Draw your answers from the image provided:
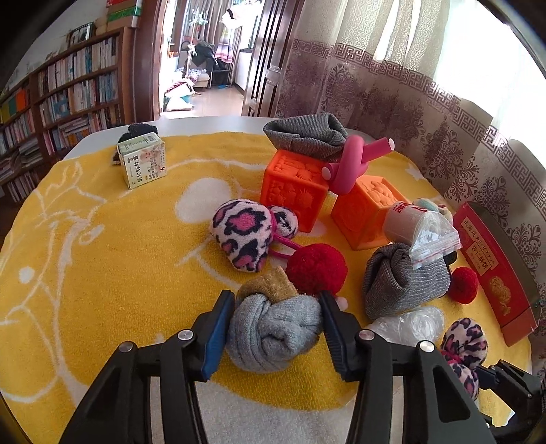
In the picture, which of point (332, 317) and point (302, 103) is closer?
point (332, 317)

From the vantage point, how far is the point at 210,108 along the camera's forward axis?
242.1 cm

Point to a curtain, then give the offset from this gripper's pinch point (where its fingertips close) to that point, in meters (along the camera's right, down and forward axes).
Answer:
[410, 85], offset (0.322, -0.407, 0.192)

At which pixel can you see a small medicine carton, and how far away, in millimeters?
(143, 161), 182 millimeters

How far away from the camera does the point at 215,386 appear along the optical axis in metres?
0.10

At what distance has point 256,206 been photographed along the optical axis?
14.5cm

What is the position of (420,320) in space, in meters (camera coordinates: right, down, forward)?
(0.093, 0.051, 0.104)

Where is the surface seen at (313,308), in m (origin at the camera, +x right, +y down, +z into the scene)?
(0.019, 0.034, 0.101)

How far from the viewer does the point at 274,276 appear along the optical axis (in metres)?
0.11

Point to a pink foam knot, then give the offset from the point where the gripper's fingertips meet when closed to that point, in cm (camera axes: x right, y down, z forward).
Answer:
(351, 164), offset (5.8, -9.3, 1.5)

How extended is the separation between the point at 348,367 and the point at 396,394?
9.4 cm

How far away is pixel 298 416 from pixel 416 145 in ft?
1.92

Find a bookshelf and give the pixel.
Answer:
(68,92)

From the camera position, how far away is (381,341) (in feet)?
0.23

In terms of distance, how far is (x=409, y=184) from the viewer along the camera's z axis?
33.8 centimetres

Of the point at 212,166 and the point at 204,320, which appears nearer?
the point at 204,320

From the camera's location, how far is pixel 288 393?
0.10m

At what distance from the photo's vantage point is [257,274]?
15.4 centimetres

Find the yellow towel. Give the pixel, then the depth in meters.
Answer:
[113, 249], 0.139 meters

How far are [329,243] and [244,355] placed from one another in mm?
131

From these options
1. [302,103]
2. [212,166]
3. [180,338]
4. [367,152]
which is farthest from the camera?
[302,103]

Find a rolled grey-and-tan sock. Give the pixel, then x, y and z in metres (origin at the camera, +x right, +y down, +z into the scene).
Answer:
(273, 324), at (-0.001, 0.038, 0.090)
